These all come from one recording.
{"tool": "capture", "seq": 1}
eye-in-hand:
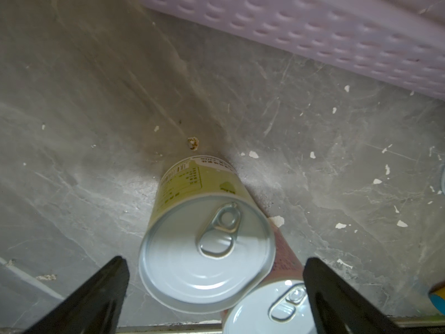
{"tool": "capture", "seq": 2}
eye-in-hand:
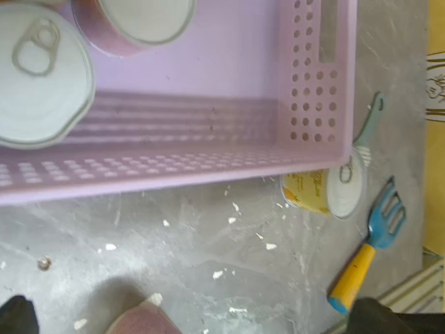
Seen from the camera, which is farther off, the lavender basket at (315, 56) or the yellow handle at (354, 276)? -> yellow handle
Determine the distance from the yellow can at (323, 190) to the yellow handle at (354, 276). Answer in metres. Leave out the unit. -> 0.194
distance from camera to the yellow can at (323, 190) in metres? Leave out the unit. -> 0.362
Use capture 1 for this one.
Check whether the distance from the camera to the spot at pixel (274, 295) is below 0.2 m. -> yes
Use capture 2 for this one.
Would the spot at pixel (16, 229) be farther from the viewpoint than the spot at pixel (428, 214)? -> no
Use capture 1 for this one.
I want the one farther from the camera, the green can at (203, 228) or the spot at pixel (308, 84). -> spot at pixel (308, 84)
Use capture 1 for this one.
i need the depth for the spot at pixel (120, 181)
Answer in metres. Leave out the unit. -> 0.142
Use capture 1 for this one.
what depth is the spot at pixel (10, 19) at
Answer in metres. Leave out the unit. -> 0.099
